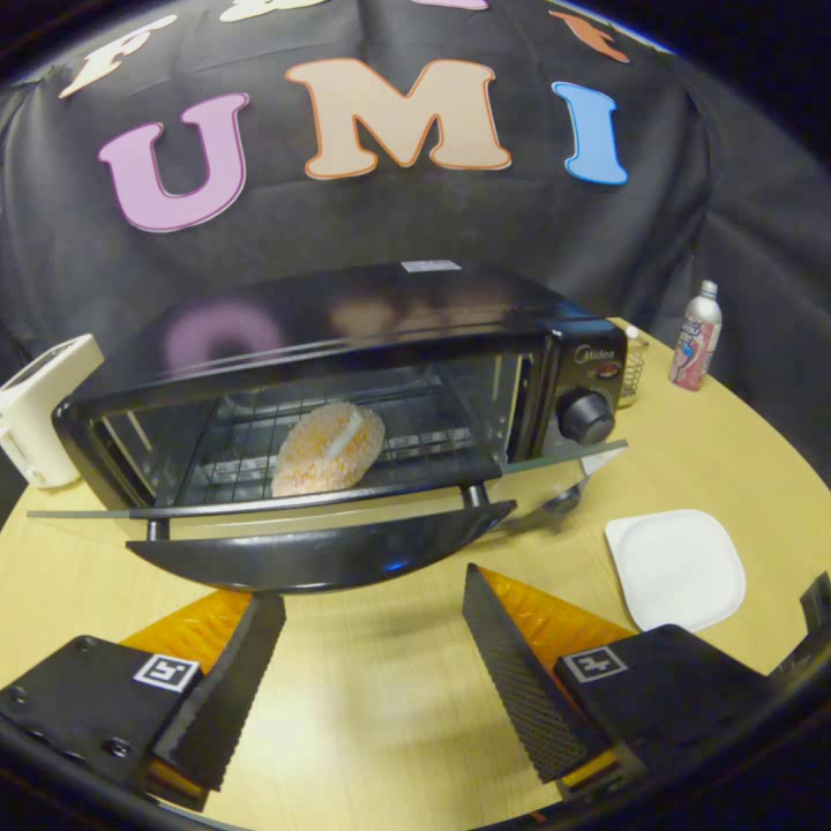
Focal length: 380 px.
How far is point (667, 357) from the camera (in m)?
0.532
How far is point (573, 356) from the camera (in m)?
0.173
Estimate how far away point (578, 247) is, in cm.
58.5
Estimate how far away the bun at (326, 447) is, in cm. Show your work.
Real size ≈ 6.8 cm
Edge pixels: (277, 453), (385, 441)
Apparent size = √((385 - 277)² + (453 - 441)²) = 109 px
Distance = focal length · real size / apparent size = 380 · 6.8 / 109 = 23.7 cm
